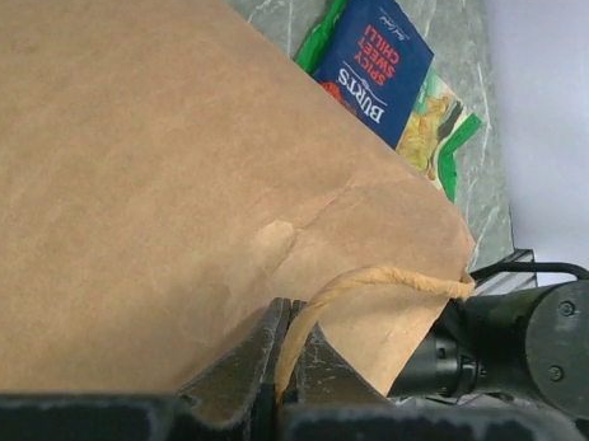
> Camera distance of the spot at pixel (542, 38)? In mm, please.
Around 752 mm.
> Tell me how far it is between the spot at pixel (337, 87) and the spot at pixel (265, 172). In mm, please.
Roughly 383 mm.
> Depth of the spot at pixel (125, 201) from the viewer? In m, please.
The spot at pixel (125, 201) sits about 0.16 m away.
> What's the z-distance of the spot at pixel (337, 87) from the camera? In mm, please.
Roughly 534 mm from the viewpoint.
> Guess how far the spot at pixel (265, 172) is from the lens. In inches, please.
Somewhere near 7 in.
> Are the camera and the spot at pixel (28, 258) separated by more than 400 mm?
No.
